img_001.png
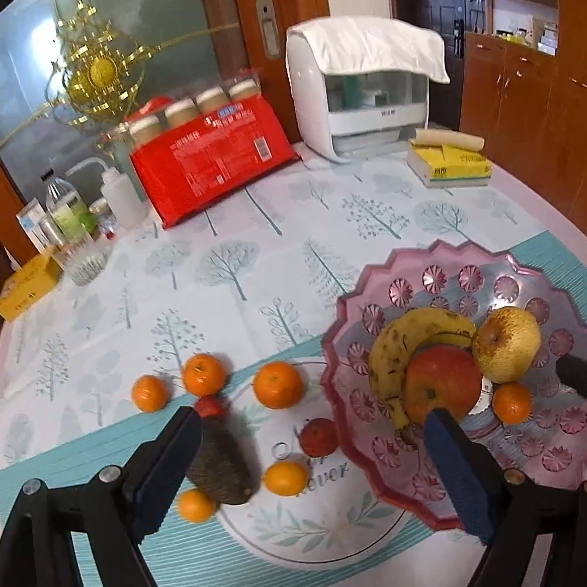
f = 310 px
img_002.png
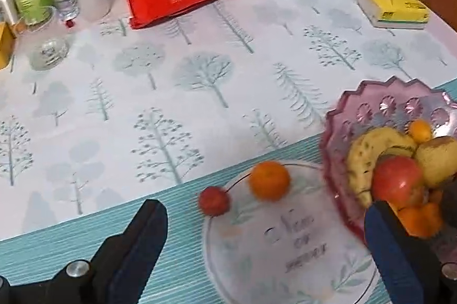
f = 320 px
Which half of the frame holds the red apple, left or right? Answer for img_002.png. right
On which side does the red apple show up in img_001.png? right
